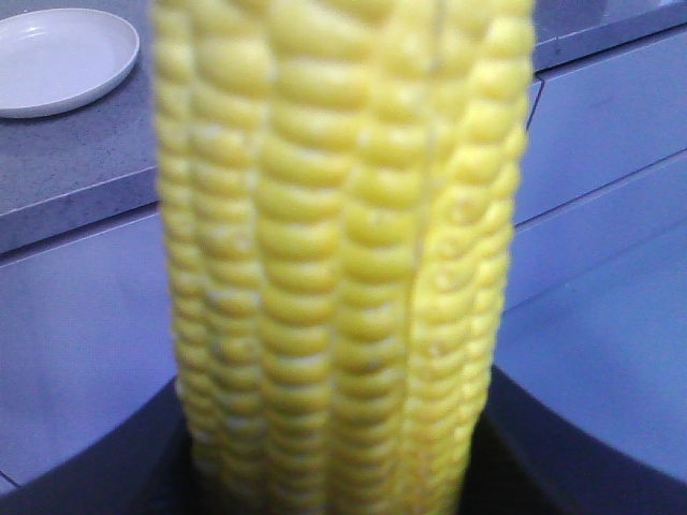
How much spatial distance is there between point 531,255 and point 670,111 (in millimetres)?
365

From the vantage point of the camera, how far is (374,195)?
0.063 meters

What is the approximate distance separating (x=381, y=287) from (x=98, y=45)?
645 mm

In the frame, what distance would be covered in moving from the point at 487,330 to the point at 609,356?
138.4cm

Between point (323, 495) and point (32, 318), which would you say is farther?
point (32, 318)

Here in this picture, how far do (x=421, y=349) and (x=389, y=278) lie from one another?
0.013m

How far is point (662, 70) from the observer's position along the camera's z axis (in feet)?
2.819

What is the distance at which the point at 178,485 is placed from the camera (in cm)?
8.0

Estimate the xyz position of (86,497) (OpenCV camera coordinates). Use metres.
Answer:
(-0.029, 0.031, 0.064)

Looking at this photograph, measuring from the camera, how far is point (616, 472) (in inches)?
2.64

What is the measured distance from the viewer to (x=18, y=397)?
612mm

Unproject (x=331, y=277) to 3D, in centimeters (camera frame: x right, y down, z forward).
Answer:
(0.0, 0.5, 6.7)

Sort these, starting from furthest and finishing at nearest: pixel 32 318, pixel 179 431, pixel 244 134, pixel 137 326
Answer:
1. pixel 137 326
2. pixel 32 318
3. pixel 179 431
4. pixel 244 134

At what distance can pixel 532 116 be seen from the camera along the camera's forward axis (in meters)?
0.773

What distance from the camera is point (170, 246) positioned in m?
0.076

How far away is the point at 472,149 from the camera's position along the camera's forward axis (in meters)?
0.066

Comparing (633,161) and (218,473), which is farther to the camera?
(633,161)

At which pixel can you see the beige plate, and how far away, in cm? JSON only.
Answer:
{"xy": [60, 60], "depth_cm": 58.7}
